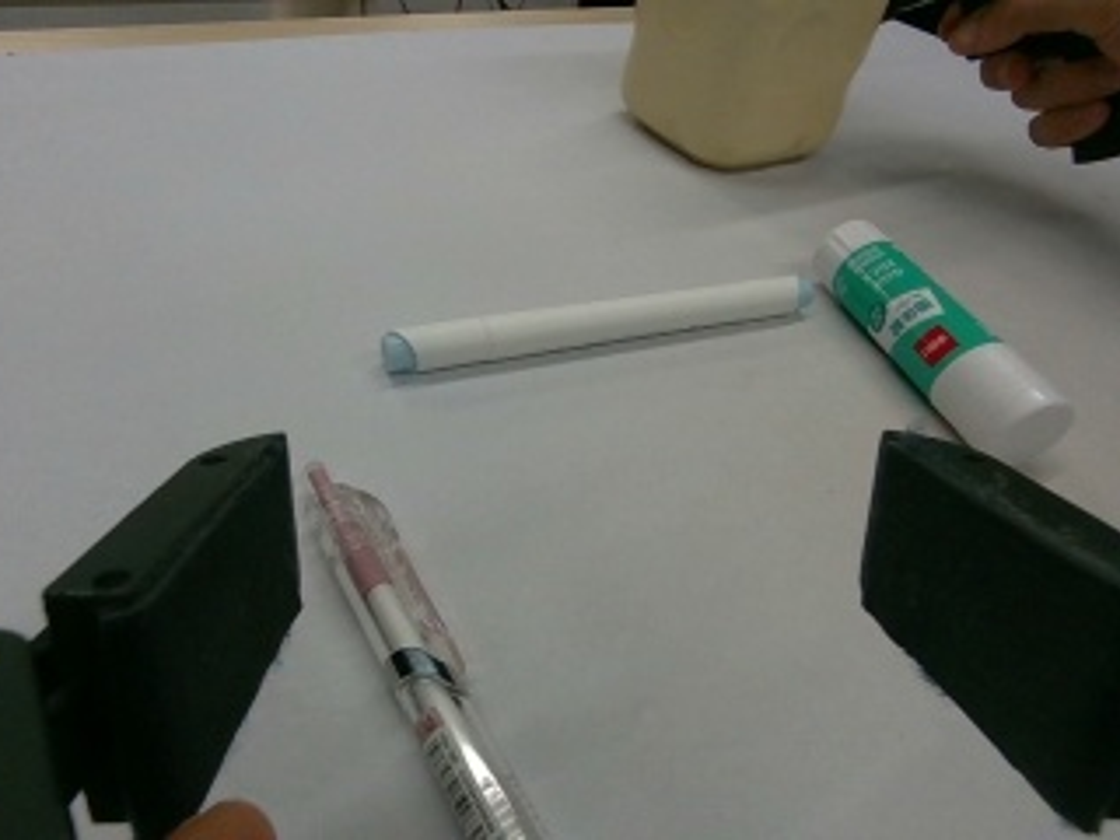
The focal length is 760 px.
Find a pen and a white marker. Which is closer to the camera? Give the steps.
Pen: pixel (393, 610), depth ≈ 15.1 cm
White marker: pixel (425, 348), depth ≈ 20.8 cm
Compare the depths: 15.1 < 20.8
Closer: pen
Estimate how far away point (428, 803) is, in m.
0.131
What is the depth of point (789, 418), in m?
0.221
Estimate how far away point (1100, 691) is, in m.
0.064
